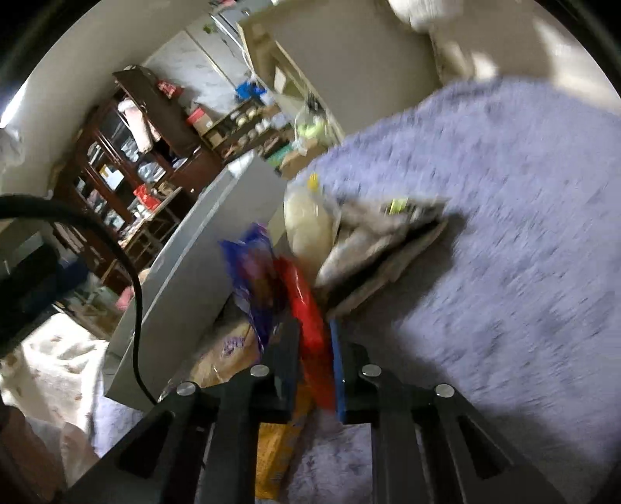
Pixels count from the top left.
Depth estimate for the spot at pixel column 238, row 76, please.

~171.5 centimeters.

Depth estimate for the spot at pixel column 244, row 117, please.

~187.4 centimeters.

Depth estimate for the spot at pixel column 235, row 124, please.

~190.7 centimeters.

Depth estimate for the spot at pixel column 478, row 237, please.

~15.1 centimeters.

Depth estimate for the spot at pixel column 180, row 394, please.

~6.2 centimeters.

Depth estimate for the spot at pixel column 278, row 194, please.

~26.8 centimeters.

